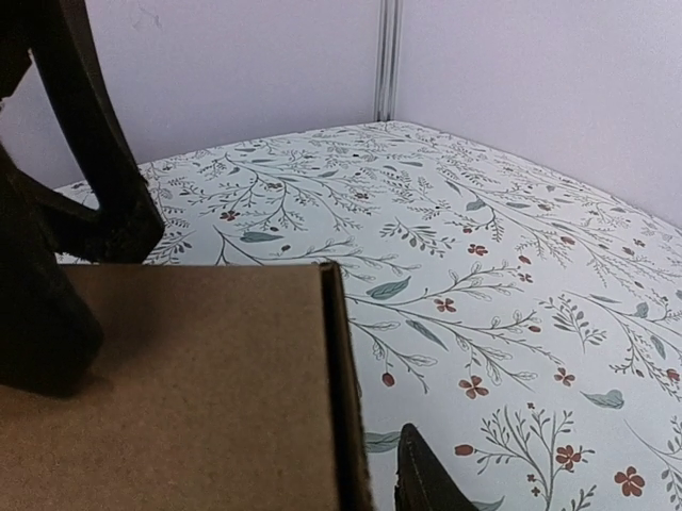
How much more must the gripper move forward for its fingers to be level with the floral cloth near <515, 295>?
about 127 mm
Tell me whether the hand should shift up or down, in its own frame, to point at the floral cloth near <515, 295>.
down
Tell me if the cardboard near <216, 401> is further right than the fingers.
nope
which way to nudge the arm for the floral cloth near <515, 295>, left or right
right
